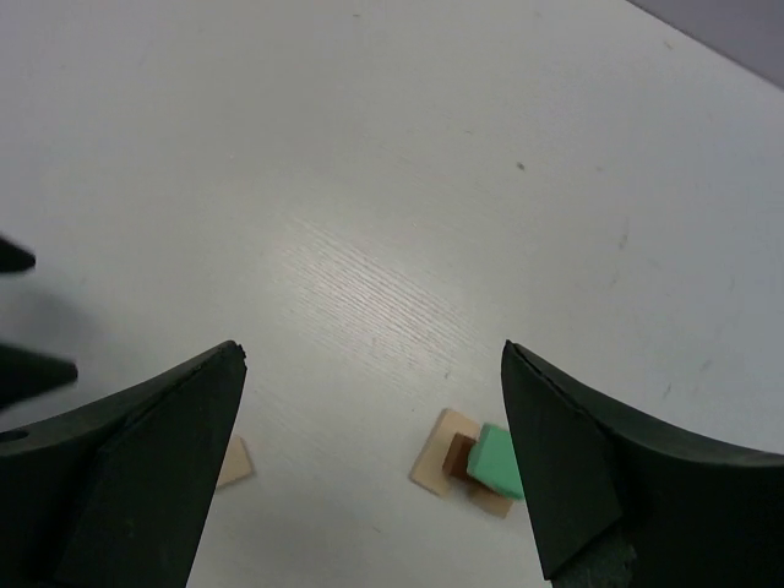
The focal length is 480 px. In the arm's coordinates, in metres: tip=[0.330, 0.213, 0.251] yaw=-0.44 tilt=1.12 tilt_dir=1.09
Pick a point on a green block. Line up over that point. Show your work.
Green block: pixel (491, 458)
Going straight down, the gripper lands at: (362, 391)
Gap right in the picture ≈ 0.069 m
Gap up in the picture ≈ -0.041 m
Picture right, in the arm's axes = (cos(yaw), sin(yaw)) = (cos(-0.44), sin(-0.44)) = (0.905, -0.426)
Picture up, in the arm's axes = (-sin(yaw), cos(yaw)) = (0.426, 0.905)
Move = gap right · picture right + gap up · picture up = 0.069 · (0.905, -0.426) + (-0.041) · (0.426, 0.905) = (0.045, -0.066) m
Target = tip + move = (0.330, 0.213) + (0.045, -0.066) = (0.375, 0.147) m
Distance to move = √(0.045² + (-0.066)²) = 0.080 m
Lined up before the move (within 0.02 m)? 0.080 ≥ 0.02, so no
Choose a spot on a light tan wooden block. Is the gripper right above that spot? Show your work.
Light tan wooden block: pixel (425, 474)
Going straight down, the gripper lands at: (362, 391)
Gap right in the picture ≈ 0.048 m
Gap up in the picture ≈ -0.062 m
Picture right, in the arm's axes = (cos(yaw), sin(yaw)) = (cos(-0.44), sin(-0.44)) = (0.905, -0.426)
Picture up, in the arm's axes = (-sin(yaw), cos(yaw)) = (0.426, 0.905)
Move = gap right · picture right + gap up · picture up = 0.048 · (0.905, -0.426) + (-0.062) · (0.426, 0.905) = (0.017, -0.077) m
Target = tip + move = (0.330, 0.213) + (0.017, -0.077) = (0.347, 0.136) m
Distance to move = √(0.017² + (-0.077)²) = 0.079 m
Lined up (within 0.02 m)? 0.079 ≥ 0.02, so no
